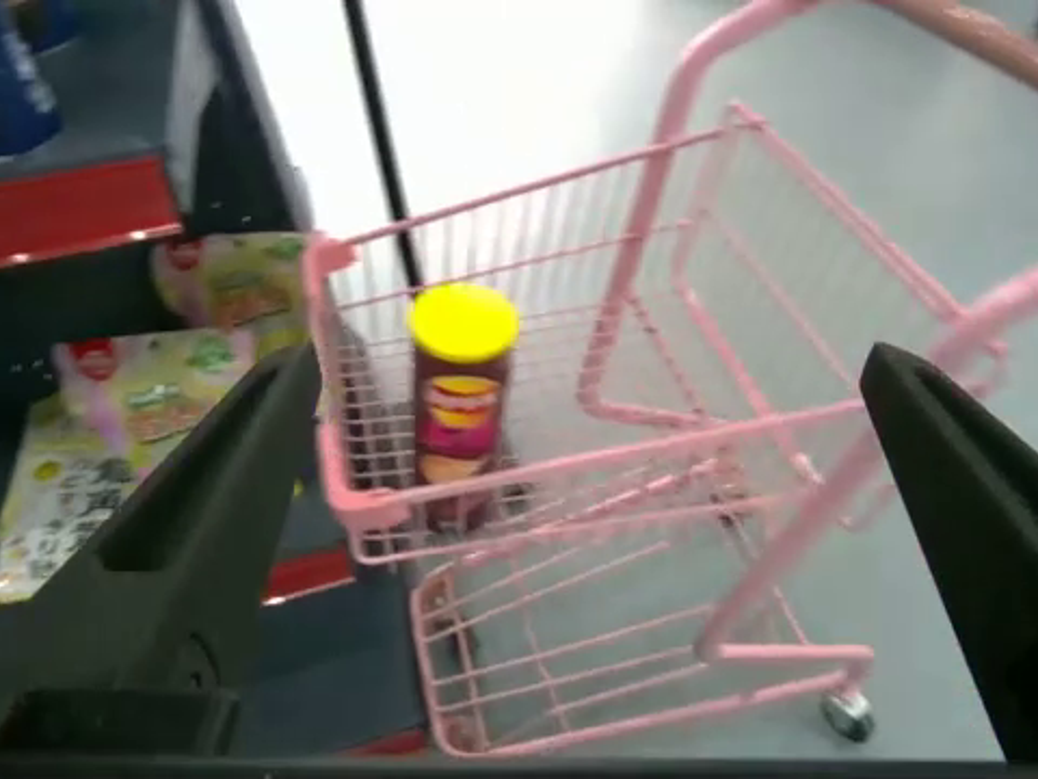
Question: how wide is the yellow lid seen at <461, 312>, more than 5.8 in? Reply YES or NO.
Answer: NO

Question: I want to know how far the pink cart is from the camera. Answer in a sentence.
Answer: It's roughly 46.3 in from the lens.

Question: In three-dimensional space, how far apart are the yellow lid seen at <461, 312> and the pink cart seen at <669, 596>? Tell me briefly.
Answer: Somewhere around 33.5 in.

